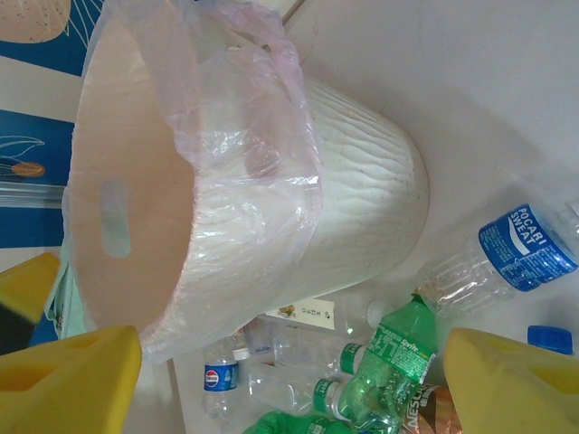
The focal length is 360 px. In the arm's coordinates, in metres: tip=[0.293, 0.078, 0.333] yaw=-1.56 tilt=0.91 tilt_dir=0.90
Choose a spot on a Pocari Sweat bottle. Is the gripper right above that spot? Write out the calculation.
Pocari Sweat bottle: pixel (516, 254)
Spot straight below the gripper: (529, 273)
Offset right in the image ≈ -0.008 m
Offset up in the image ≈ 0.015 m
Image right, in the arm's axes = (cos(yaw), sin(yaw)) = (cos(-1.56), sin(-1.56)) = (0.011, -1.000)
Image up, in the arm's axes = (-sin(yaw), cos(yaw)) = (1.000, 0.011)
Move = offset right × image right + offset up × image up = -0.008 × (0.011, -1.000) + 0.015 × (1.000, 0.011) = (0.015, 0.008) m
Goal = tip + move = (0.293, 0.078) + (0.015, 0.008) = (0.308, 0.086) m
Length of the move = √(0.015² + 0.008²) = 0.017 m
Lined up (within 0.02 m)? 0.017 < 0.02, so yes
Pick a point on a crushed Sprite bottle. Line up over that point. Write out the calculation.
Crushed Sprite bottle: pixel (393, 347)
Spot straight below the gripper: (529, 273)
Offset right in the image ≈ -0.112 m
Offset up in the image ≈ -0.078 m
Image right, in the arm's axes = (cos(yaw), sin(yaw)) = (cos(-1.56), sin(-1.56)) = (0.011, -1.000)
Image up, in the arm's axes = (-sin(yaw), cos(yaw)) = (1.000, 0.011)
Move = offset right × image right + offset up × image up = -0.112 × (0.011, -1.000) + (-0.078) × (1.000, 0.011) = (-0.079, 0.111) m
Goal = tip + move = (0.293, 0.078) + (-0.079, 0.111) = (0.214, 0.189) m
Length of the move = √((-0.079)² + 0.111²) = 0.136 m
Lined up before the move (within 0.02 m)? 0.136 ≥ 0.02, so no
